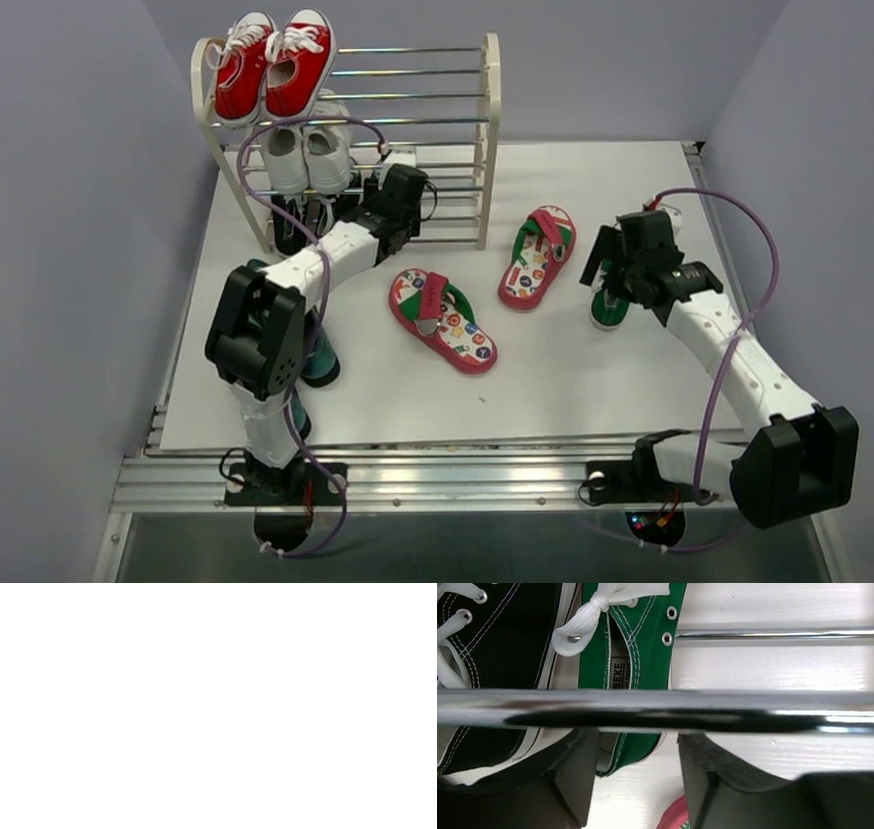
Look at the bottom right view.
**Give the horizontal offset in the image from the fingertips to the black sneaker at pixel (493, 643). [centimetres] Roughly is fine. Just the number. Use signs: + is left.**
+9

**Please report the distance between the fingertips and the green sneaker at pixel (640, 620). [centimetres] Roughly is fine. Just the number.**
6

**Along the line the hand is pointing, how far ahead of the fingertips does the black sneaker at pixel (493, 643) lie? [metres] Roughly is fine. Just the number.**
0.06

